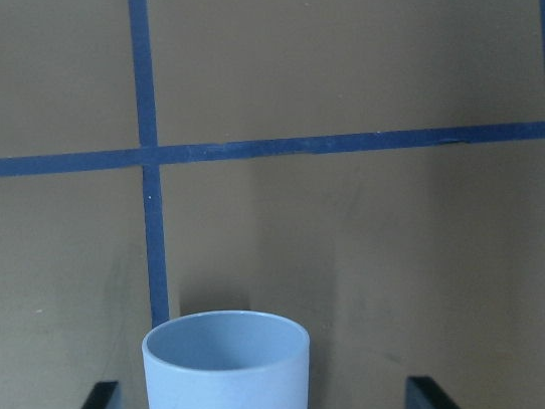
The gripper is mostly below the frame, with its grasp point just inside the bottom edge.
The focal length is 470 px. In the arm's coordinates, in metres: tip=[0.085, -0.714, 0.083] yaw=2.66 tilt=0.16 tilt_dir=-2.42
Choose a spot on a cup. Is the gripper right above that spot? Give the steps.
Cup: pixel (208, 406)
Where the gripper would land: (254, 373)
Offset right in the picture ~ -0.017 m
Offset up in the picture ~ -0.012 m
Picture right, in the arm's axes = (cos(yaw), sin(yaw)) = (cos(2.66), sin(2.66)) = (-0.886, 0.463)
Picture up, in the arm's axes = (-sin(yaw), cos(yaw)) = (-0.463, -0.886)
Move = offset right * picture right + offset up * picture up = -0.017 * (-0.886, 0.463) + (-0.012) * (-0.463, -0.886) = (0.021, 0.003) m
Target = tip + move = (0.085, -0.714) + (0.021, 0.003) = (0.106, -0.711) m
Length of the move = sqrt(0.021**2 + 0.003**2) = 0.021 m
Lined up (within 0.02 m)? 0.021 >= 0.02, so no
